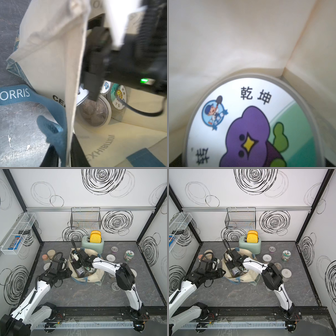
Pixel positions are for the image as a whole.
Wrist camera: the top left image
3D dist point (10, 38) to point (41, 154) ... 28.2 centimeters
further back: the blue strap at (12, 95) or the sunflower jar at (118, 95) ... the sunflower jar
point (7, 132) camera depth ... 17.5 centimeters
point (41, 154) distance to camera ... 21.7 centimeters
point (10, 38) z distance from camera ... 19.7 centimeters
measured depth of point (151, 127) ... 27.0 centimeters
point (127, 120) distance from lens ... 28.7 centimeters
